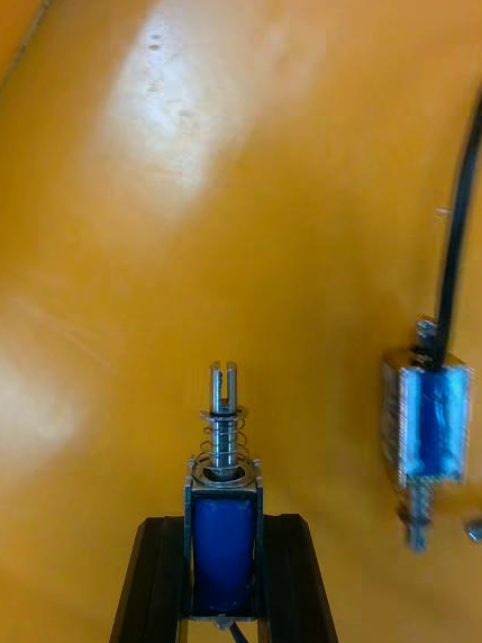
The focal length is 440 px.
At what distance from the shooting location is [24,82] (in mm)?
93

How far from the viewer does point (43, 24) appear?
0.090 m

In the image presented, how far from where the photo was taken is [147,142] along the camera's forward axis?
9.7 centimetres

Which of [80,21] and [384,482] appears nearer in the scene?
[80,21]

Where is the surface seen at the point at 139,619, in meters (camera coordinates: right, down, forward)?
(-0.017, 0.050, 0.073)

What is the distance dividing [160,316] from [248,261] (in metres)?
0.025

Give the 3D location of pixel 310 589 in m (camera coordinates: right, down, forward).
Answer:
(0.013, 0.048, 0.079)

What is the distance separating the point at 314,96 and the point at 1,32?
0.212ft

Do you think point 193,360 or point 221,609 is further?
point 193,360

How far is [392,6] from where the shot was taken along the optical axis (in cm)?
9.0

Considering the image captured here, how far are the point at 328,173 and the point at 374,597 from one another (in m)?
0.121

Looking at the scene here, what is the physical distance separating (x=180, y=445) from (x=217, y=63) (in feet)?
0.302

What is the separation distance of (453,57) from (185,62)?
5.6 centimetres

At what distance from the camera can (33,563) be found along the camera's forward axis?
12.9 cm

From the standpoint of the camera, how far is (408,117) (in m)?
0.096

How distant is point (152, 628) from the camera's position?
71 mm

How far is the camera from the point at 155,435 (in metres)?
0.117

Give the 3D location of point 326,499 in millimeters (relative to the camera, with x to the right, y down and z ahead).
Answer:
(23, 49, 122)

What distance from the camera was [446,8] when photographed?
0.295 feet

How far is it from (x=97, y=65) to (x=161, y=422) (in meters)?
0.085

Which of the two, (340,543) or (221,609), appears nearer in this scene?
(221,609)
